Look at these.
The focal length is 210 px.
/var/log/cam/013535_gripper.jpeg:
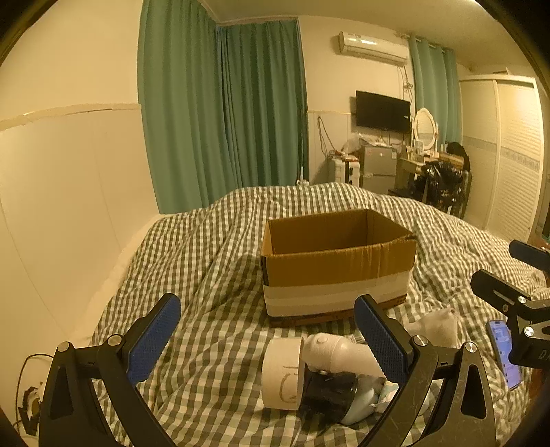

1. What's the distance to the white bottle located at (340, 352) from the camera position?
It's 17.9cm away.
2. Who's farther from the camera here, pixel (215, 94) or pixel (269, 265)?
I'd go with pixel (215, 94).
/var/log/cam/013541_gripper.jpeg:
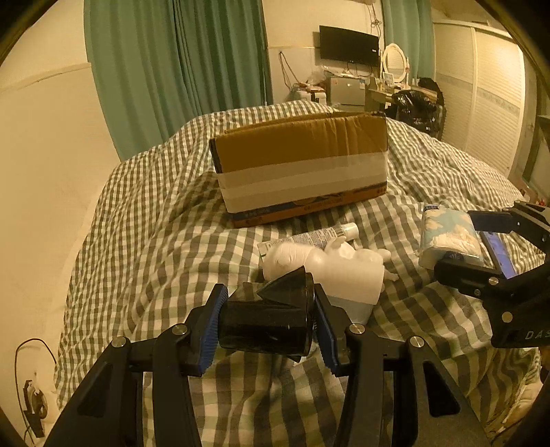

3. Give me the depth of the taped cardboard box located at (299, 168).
It's about 22.0cm away.
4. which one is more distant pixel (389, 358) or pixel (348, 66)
Looks like pixel (348, 66).
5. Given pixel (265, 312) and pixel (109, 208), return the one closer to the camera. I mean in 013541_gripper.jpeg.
Pixel (265, 312) sits closer.
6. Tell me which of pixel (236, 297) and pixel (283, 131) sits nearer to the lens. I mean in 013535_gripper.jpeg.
Going with pixel (236, 297).
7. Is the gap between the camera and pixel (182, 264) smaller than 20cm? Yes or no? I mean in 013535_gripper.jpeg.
No
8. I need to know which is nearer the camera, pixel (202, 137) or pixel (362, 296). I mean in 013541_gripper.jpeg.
Pixel (362, 296) is closer.
